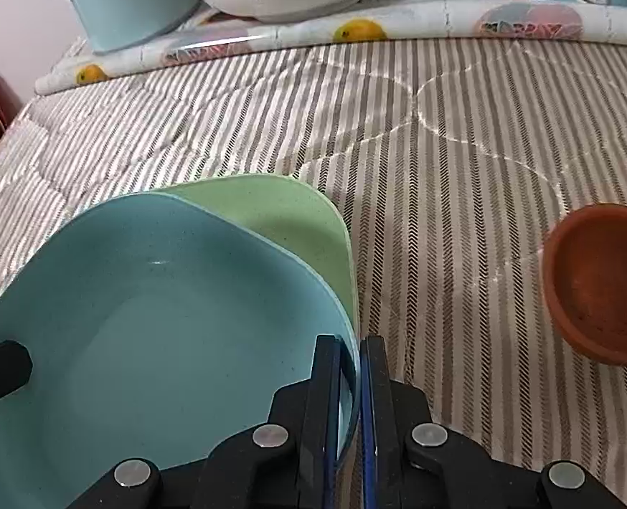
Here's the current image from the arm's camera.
the green plate at <283, 221> further than 10 centimetres from cam
Answer in JSON.
Answer:
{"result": true}
What distance is the blue plate at <167, 320> from the camera at? (Unit: centimetres) Answer in JSON.
Answer:
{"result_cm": 15.6}
depth check: the large brown bowl at <620, 284> vs the fruit-print mat at <375, 28>, which is farther
Answer in JSON.
Answer:
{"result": "fruit-print mat"}
Work out how far pixel <394, 484> is from the camera's viewpoint. (Unit: centimetres) Answer in JSON.
Answer:
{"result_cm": 6.9}
Of pixel <367, 289> and pixel <325, 446>, is the latter farther from the camera? Answer in JSON.
Answer:
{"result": false}
I wonder if pixel <56, 376> is further away from the camera than pixel <493, 84>. Answer in JSON.
Answer:
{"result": false}
